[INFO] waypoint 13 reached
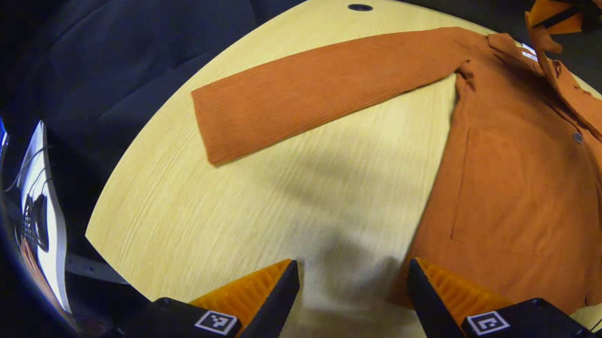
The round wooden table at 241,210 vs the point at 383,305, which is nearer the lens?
the point at 383,305
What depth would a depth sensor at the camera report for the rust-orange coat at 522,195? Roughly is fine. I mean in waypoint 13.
156 millimeters
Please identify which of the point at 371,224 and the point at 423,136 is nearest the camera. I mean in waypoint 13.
the point at 371,224
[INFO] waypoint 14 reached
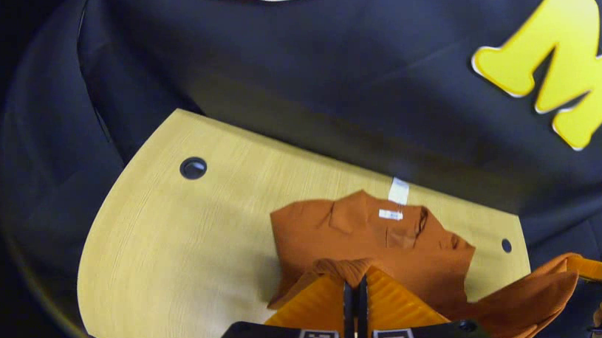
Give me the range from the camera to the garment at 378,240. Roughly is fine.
422 millimeters
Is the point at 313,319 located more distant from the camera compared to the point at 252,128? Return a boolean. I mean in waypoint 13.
false
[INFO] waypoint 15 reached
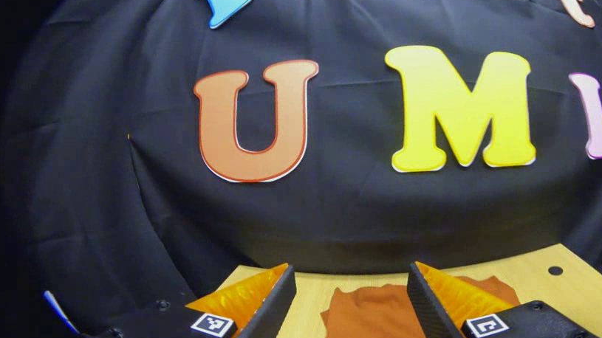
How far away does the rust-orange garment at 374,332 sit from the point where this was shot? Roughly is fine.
392 millimeters
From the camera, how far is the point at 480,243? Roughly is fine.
430 millimeters
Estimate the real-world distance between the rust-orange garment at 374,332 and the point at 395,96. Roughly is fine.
571 millimeters
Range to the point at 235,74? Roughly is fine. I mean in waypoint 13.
278 millimeters
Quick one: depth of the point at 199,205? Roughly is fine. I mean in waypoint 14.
401 millimeters
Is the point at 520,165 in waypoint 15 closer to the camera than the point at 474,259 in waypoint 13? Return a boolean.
false
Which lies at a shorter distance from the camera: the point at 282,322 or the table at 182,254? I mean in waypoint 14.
the point at 282,322
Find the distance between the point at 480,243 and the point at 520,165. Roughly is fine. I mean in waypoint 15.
249 millimeters
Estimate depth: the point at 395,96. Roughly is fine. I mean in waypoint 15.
376 millimeters
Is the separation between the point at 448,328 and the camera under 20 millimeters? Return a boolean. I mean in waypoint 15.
false
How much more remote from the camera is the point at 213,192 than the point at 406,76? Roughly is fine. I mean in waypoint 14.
169 millimeters
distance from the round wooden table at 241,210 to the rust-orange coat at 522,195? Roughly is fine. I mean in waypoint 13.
269 millimeters
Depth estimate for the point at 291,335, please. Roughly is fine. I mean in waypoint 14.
64 millimeters
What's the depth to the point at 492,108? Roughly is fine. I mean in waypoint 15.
322 millimeters
